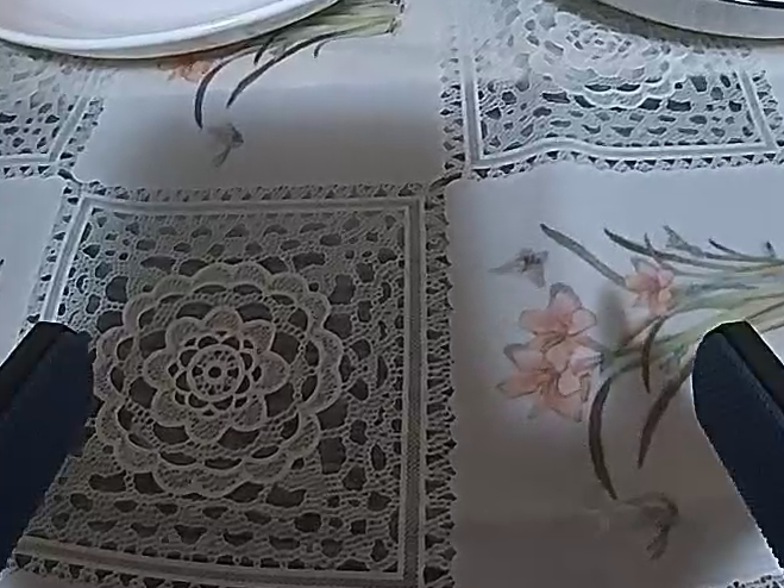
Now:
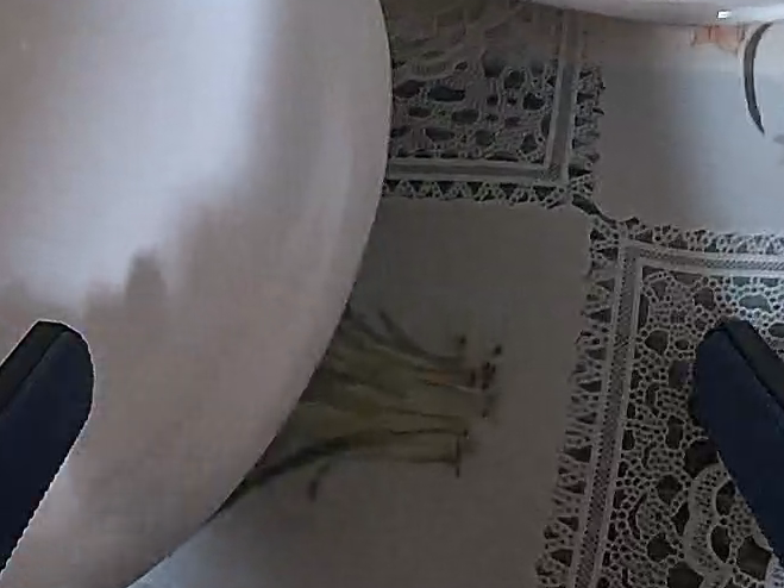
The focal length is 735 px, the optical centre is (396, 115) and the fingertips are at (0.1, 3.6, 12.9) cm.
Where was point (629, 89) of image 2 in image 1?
[118, 108]
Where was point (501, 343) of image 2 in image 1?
[3, 258]
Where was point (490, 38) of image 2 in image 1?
[41, 85]
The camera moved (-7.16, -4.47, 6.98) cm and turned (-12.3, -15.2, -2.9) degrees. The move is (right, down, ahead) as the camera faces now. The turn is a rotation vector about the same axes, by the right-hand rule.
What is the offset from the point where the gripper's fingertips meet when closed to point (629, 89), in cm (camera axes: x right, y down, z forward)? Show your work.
In image 1: (118, 108)
Lens distortion: too large to triangulate
Depth by eye: about 14.4 cm
Right of the camera = (x - centre x) * depth / focal length = (629 - 396) * 14.4 / 735 = 4.6 cm
Down from the camera = (y - centre y) * depth / focal length = (89 - 115) * 14.4 / 735 = -0.5 cm
From the fingertips = (right, down, depth) - fingertips = (4.6, -0.5, 14.4) - (0.1, 3.6, 12.9) = (4.5, -4.1, 1.5) cm
Between the fingers? no
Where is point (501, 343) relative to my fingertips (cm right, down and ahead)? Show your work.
In image 1: (3, 258)
Lens distortion: too large to triangulate
Depth by eye: about 12.0 cm
Right of the camera: about 1.8 cm
Down from the camera: about 3.9 cm
From the fingertips = (right, down, depth) - fingertips = (1.8, 3.9, 12.0) - (0.1, 3.6, 12.9) = (1.7, 0.3, -0.9) cm
Between the fingers? yes
